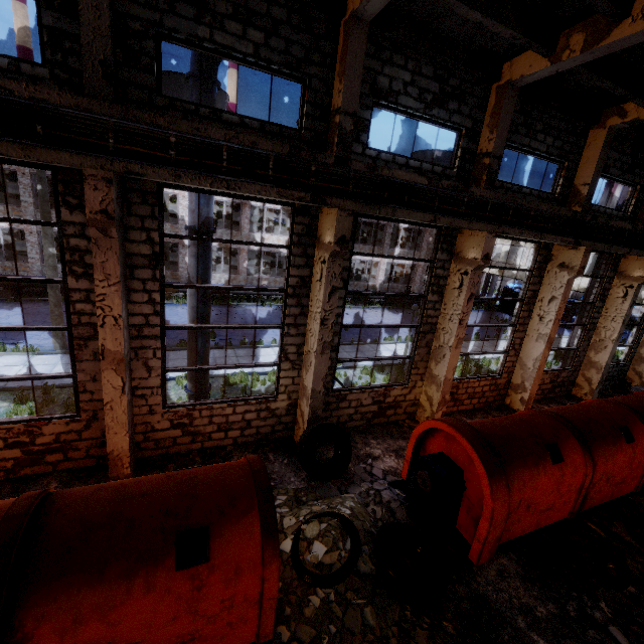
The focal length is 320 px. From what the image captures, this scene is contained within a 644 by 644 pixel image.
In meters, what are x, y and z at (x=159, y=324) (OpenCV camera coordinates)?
(-3.63, 0.06, 7.18)

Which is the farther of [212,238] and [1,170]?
[1,170]

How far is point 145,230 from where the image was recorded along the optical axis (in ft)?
21.5

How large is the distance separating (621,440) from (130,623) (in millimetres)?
10841

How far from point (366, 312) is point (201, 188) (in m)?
22.1

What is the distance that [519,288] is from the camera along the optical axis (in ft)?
112

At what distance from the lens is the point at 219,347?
16.2 meters

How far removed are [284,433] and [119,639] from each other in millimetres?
5757

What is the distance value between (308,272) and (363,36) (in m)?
4.95

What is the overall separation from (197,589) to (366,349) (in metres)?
15.4

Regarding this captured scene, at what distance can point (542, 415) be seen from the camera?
27.0 feet

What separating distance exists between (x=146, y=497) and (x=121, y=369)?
2.91 m

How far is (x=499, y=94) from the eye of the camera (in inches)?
329

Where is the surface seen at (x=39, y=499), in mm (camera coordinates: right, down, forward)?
(-3766, 2370, 4297)

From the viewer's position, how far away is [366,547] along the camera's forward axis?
234 inches

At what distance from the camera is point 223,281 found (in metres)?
26.4

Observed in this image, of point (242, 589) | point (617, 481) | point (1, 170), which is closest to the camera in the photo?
point (242, 589)

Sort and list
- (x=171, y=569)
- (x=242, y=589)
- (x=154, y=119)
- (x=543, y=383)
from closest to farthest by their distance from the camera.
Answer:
(x=171, y=569) < (x=242, y=589) < (x=154, y=119) < (x=543, y=383)

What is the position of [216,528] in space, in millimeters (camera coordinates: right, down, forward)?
(-1429, 2810, 4375)

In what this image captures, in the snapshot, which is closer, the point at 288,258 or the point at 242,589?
the point at 242,589

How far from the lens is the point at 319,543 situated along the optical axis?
583 centimetres

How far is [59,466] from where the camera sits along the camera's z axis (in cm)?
729

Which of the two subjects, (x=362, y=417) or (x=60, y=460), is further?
(x=362, y=417)
